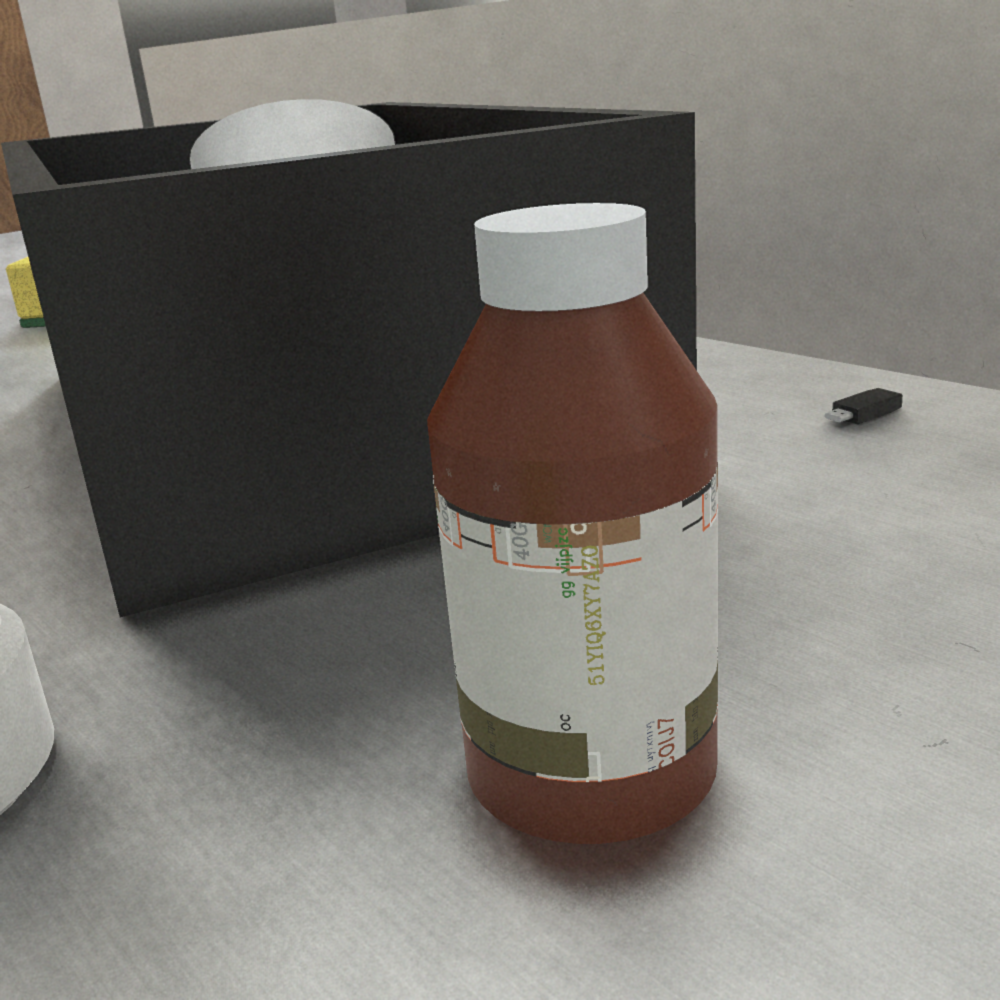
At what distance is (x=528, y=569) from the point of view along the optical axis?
185 millimetres

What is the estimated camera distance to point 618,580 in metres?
0.185

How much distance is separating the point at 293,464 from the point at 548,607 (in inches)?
5.90

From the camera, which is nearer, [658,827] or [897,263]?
[658,827]

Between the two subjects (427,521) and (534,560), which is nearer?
(534,560)

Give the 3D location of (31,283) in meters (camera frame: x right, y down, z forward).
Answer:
(-0.299, -0.138, 0.678)

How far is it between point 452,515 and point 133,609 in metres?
0.156

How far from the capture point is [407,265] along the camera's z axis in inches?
12.22

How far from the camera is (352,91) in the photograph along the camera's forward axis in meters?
0.930

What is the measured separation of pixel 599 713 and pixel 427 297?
162mm

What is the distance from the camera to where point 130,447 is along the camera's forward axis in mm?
295

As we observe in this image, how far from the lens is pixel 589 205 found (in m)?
0.196

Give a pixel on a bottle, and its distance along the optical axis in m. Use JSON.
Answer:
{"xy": [579, 535], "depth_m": 0.181}

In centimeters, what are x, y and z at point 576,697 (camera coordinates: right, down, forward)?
(1.4, 3.6, 19.4)

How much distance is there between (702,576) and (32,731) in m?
0.151

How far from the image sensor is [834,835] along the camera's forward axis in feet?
0.669

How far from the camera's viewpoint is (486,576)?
0.191 metres

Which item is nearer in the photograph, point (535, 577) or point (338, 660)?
point (535, 577)
